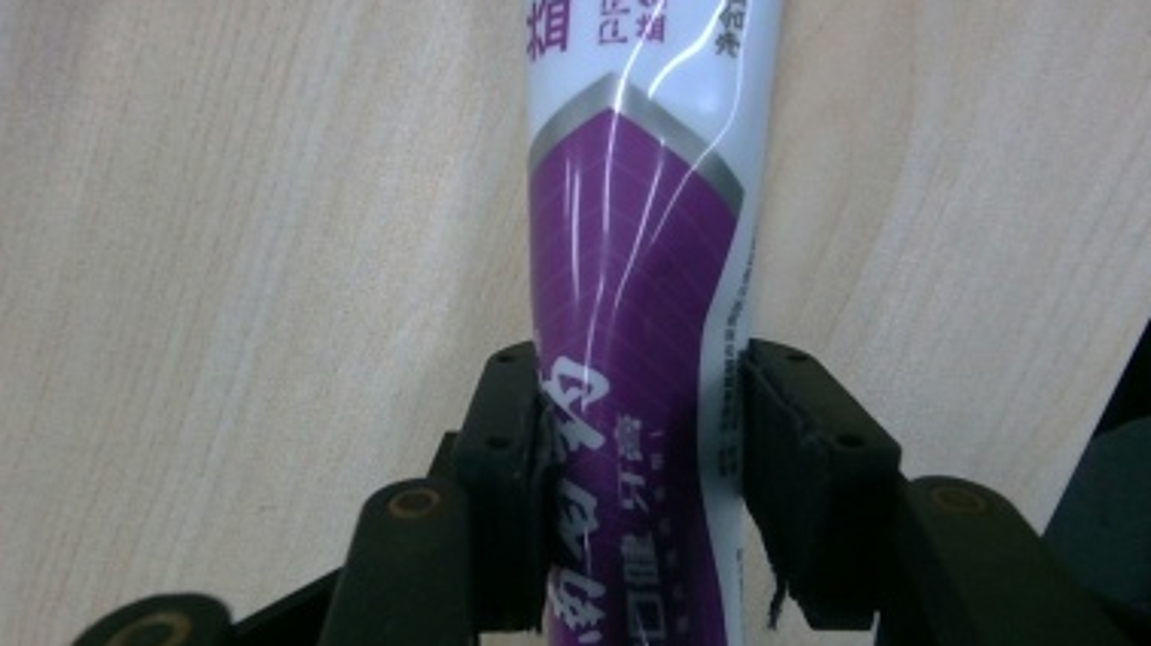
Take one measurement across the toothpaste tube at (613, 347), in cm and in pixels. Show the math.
Physical span ≈ 2.6 cm
Endpoints: (537, 347), (741, 347)
Span in the image = 741 − 537 = 204 px
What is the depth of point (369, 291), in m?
0.108
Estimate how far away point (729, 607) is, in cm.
8.1
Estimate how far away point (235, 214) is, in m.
0.106
